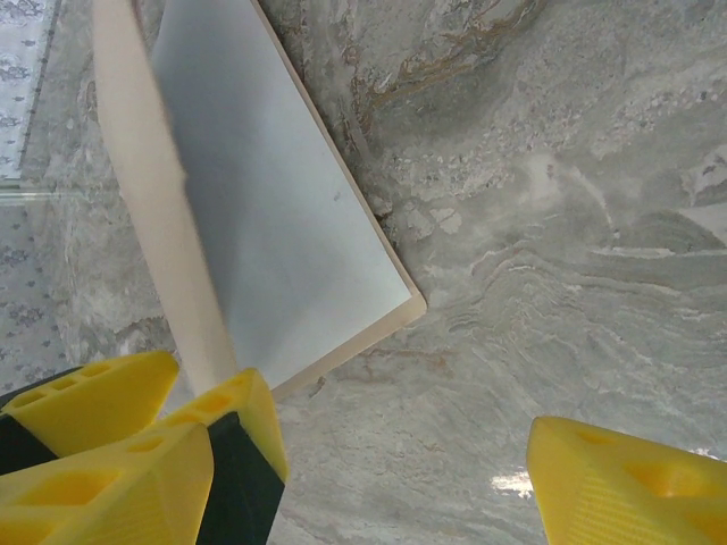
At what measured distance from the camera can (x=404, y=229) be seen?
0.22 m

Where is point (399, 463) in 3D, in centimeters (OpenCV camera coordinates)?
(1.9, 10.8, 25.0)

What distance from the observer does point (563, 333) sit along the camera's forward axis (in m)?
0.18

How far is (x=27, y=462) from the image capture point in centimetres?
15.8

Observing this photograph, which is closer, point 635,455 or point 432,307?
point 635,455

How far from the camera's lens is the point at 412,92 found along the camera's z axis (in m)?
0.21

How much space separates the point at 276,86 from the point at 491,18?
0.469 ft

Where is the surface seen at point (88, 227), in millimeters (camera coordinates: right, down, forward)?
(-357, -58, 566)

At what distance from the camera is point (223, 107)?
0.32 metres

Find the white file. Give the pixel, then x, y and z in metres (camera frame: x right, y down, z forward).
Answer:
(273,227), at (-0.061, -0.030, 0.296)

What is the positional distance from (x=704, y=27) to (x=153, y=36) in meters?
0.39

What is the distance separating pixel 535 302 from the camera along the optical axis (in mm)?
183

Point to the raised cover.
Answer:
(148, 204)

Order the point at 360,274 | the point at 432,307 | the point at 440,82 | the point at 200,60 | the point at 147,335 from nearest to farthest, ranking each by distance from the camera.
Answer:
the point at 440,82, the point at 432,307, the point at 360,274, the point at 200,60, the point at 147,335

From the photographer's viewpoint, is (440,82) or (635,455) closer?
(635,455)

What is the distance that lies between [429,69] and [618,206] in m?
0.10

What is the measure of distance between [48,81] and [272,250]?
522mm

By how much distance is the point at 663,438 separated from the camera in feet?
0.52

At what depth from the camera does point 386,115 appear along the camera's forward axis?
0.22 metres
